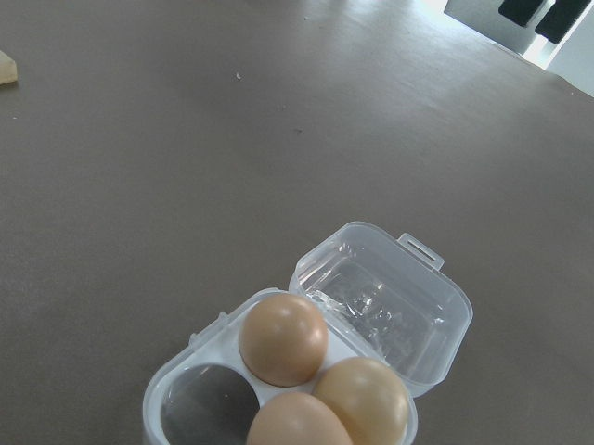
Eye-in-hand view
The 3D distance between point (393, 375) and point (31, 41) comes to four hundred twenty millimetres.
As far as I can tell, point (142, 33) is four hundred sixty-eight millimetres from the camera.
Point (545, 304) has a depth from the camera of three hundred fifty-six millimetres.
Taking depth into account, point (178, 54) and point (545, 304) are four hundred twenty-seven millimetres apart.
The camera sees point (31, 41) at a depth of three hundred ninety-one millimetres.
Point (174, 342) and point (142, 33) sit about three hundred seventy-five millimetres from each other.
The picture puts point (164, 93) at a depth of three hundred ninety-nine millimetres.
